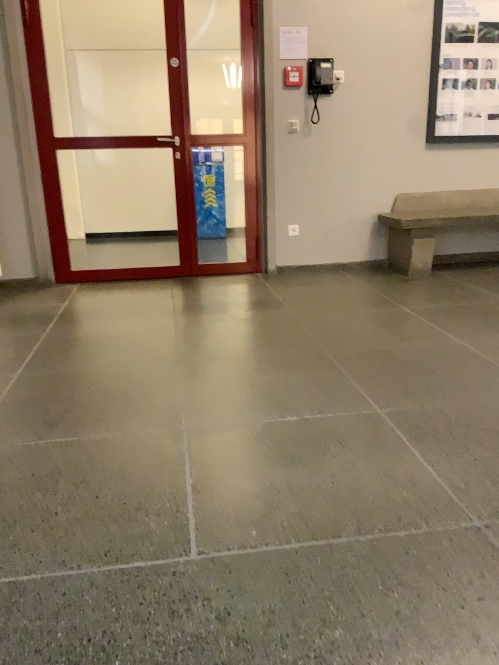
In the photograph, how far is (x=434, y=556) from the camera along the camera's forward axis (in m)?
1.31

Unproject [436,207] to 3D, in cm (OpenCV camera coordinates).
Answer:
(146, -91, 430)

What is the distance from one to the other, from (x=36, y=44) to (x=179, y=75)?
1.01m

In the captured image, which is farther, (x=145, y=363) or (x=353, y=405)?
(x=145, y=363)

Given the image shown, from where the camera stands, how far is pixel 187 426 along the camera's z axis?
1983mm

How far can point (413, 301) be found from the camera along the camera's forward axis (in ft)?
11.8

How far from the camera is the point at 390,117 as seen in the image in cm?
439

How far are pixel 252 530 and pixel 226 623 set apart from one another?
30cm

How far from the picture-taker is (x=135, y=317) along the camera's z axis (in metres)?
3.44

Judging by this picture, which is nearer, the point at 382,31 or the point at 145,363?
the point at 145,363

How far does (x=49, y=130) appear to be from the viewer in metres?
4.06

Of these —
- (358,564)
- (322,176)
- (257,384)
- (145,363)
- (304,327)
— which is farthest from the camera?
(322,176)

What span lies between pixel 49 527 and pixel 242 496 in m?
0.52

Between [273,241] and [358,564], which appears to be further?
[273,241]

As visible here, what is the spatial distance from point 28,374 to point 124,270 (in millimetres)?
2100

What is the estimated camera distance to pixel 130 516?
148cm

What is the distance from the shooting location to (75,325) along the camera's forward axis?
3.31 meters

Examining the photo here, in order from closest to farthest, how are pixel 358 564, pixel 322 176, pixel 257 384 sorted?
pixel 358 564, pixel 257 384, pixel 322 176

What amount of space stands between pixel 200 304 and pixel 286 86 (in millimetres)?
1857

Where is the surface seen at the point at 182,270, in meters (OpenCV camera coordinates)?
(-0.55, -0.45, 4.55)

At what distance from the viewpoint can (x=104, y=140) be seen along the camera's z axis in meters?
4.24

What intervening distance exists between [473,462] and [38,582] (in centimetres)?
126

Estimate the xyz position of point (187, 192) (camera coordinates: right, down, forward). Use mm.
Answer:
(-488, -1060, 4410)
